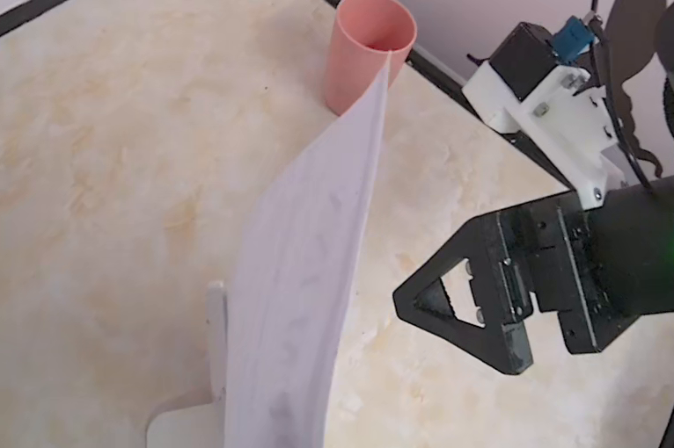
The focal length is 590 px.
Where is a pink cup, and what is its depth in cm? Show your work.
Location: (359, 60)
Edges: (328, 47), (403, 63)
Size in pixels = √((403 − 328)² + (63 − 47)²) = 77 px
True size ≈ 7.1 cm
Depth = focal length × true size / size in pixels = 590 × 7.1 / 77 = 54.4 cm
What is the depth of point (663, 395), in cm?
54.4
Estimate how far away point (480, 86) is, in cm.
31.1
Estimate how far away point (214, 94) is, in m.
0.608
